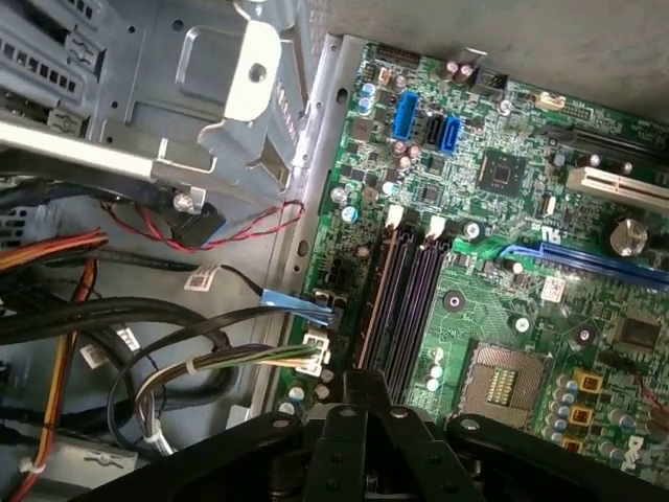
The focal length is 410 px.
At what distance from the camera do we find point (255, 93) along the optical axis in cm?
7.1

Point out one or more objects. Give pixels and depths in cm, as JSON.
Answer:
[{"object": "metal drive cage", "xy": [210, 94], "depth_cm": 22.4}]

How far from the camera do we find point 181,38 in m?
0.222

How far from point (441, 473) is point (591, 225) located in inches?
7.51

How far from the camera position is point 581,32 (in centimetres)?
16.7

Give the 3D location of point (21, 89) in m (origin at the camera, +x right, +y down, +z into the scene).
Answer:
(-0.131, -0.069, 0.171)

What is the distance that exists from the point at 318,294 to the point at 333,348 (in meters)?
0.030

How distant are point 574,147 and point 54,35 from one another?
0.258 metres

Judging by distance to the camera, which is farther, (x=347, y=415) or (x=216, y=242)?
(x=216, y=242)

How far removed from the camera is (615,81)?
0.194 metres

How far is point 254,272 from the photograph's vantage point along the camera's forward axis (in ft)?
0.751

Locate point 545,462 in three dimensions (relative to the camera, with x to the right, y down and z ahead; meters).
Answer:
(0.046, 0.045, 0.089)

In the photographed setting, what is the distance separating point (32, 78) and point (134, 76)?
0.180 ft

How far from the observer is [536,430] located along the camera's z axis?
0.745 ft

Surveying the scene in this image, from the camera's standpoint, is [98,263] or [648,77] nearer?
[648,77]

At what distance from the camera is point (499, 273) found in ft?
0.725

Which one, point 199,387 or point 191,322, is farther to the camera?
point 199,387

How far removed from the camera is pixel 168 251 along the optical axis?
226 mm
